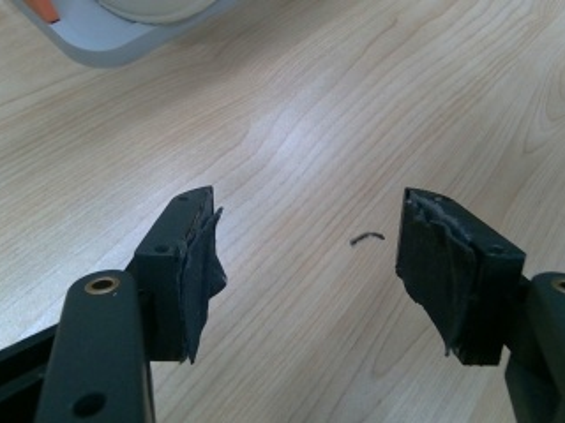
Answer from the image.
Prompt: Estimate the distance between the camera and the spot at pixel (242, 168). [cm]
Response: 19.9 cm

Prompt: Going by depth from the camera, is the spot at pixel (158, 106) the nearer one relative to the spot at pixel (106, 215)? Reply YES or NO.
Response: NO

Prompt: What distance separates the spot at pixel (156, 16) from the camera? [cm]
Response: 19.8 cm

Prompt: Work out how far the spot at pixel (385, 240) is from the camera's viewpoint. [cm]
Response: 20.3 cm

